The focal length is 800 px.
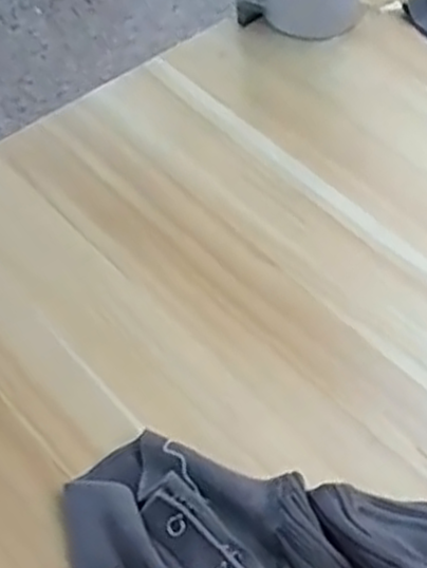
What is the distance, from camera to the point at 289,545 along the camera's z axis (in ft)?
1.33

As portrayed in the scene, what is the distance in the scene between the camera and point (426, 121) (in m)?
0.62

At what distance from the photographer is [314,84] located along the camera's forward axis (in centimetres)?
66.4

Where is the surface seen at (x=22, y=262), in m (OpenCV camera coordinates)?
(-0.119, -0.013, 0.533)

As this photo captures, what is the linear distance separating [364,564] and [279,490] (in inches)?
2.34

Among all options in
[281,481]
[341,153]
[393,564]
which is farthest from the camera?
[341,153]

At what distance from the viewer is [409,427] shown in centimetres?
45.5

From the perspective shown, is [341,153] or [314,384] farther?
[341,153]

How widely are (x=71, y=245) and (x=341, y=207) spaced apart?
0.611 ft

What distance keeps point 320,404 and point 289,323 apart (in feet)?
0.20

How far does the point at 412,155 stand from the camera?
0.61m

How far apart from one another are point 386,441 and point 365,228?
0.17 metres

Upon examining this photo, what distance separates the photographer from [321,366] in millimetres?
494

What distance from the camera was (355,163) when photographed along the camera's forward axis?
24.55 inches

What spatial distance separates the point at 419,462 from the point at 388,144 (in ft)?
0.92

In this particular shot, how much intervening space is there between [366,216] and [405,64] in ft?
0.54

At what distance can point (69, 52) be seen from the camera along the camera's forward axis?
6.068ft

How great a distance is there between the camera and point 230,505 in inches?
16.85

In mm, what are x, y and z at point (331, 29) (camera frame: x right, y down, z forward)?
(102, -216, 686)

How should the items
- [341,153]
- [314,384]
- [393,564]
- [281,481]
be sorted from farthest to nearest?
1. [341,153]
2. [314,384]
3. [281,481]
4. [393,564]

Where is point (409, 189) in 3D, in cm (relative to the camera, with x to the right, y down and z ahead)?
(15.0, -7.2, 60.0)

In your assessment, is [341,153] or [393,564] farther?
[341,153]
